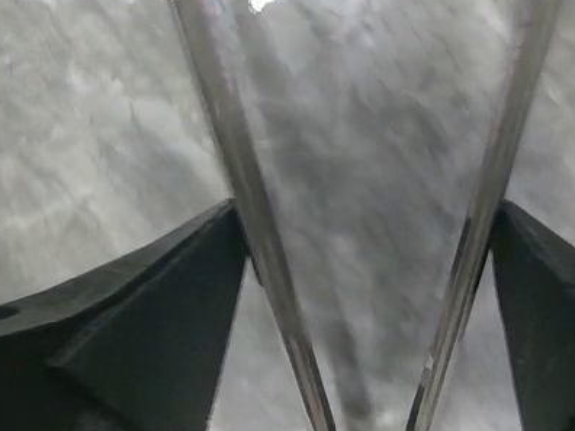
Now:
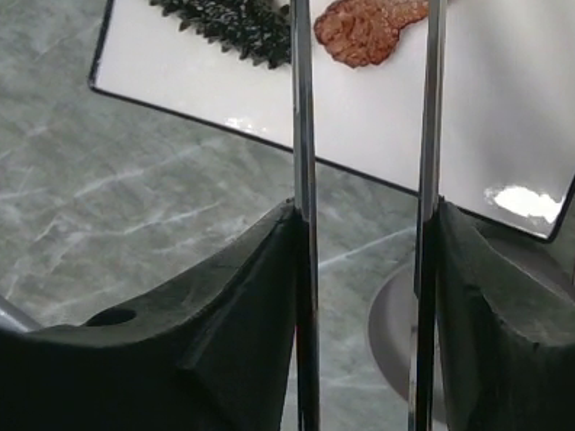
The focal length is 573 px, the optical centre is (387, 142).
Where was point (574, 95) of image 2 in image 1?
out of view
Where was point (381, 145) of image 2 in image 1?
out of view
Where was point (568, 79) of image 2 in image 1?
out of view
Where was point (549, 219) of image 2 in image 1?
out of view
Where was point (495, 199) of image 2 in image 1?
out of view
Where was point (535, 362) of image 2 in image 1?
on the gripper
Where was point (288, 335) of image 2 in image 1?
on the gripper
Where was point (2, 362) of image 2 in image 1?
on the gripper
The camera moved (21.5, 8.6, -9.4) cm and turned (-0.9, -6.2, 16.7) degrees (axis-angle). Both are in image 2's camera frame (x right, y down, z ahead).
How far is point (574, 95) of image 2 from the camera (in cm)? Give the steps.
Same point in image 1: out of view, so can't triangulate
Depth: about 24.6 cm
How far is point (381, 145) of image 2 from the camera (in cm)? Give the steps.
Same point in image 1: out of view, so can't triangulate
Depth: about 25.8 cm
